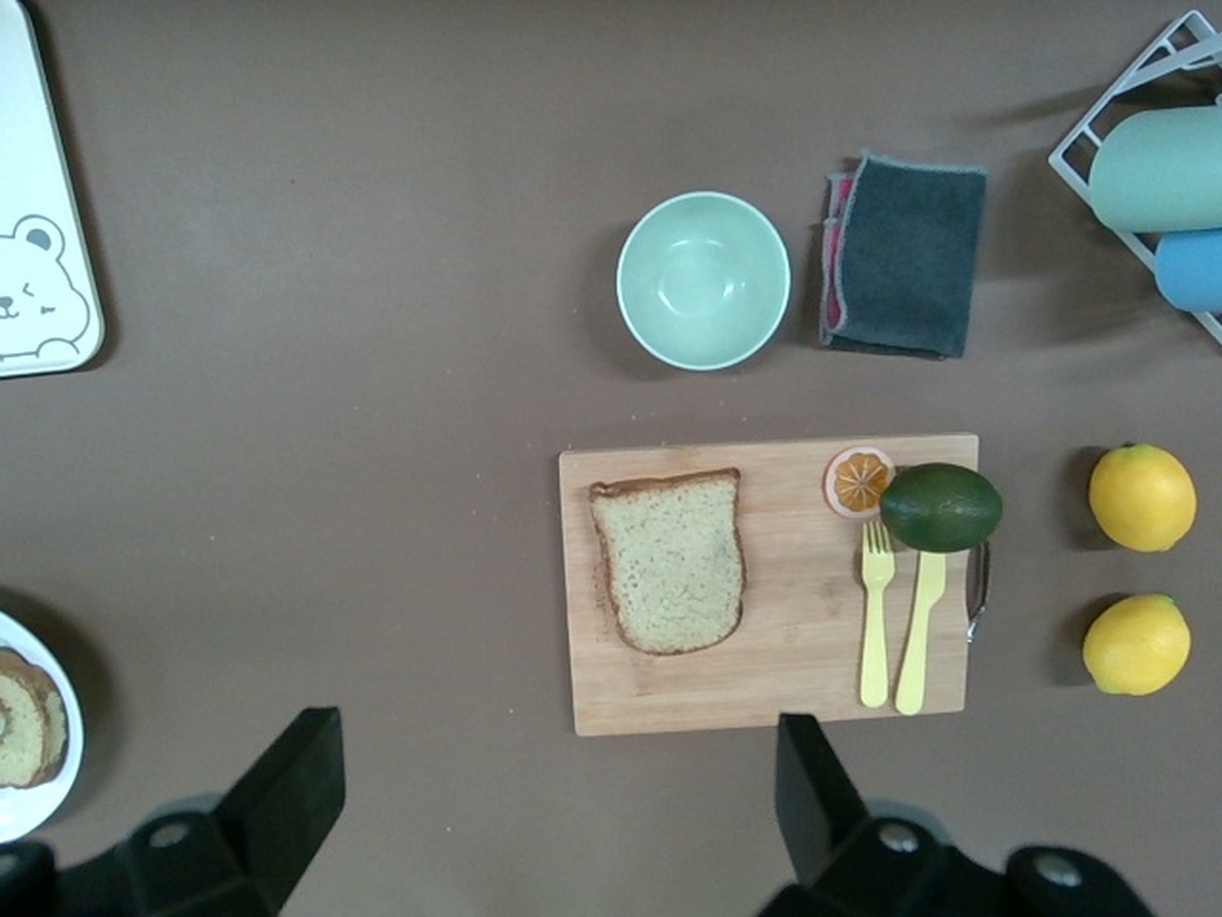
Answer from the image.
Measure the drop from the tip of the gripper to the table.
42.1 centimetres
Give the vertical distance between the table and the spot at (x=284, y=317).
0.0 centimetres
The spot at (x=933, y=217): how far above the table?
1.7 centimetres
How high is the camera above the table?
57.1 centimetres
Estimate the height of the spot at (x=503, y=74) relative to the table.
0.0 centimetres
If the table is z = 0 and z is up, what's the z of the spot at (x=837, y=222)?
1.5 centimetres
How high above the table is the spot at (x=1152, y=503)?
5.2 centimetres
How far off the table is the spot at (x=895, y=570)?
1.6 centimetres
